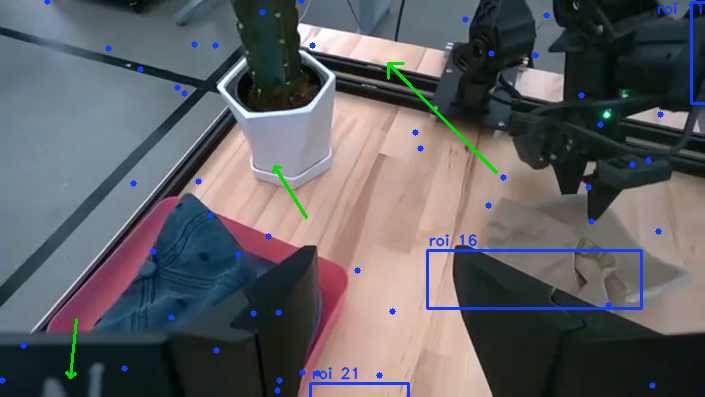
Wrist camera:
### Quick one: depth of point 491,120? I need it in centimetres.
57 cm

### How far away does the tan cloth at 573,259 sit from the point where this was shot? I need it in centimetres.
44 cm

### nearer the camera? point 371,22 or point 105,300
Point 105,300

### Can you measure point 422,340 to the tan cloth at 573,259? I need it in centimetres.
21 cm

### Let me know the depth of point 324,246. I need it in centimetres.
47 cm

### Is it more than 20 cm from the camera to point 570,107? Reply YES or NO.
YES

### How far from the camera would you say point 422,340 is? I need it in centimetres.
40 cm

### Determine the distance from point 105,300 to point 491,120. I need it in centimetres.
57 cm

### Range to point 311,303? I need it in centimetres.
10 cm

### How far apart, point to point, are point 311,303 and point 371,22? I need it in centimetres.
256 cm

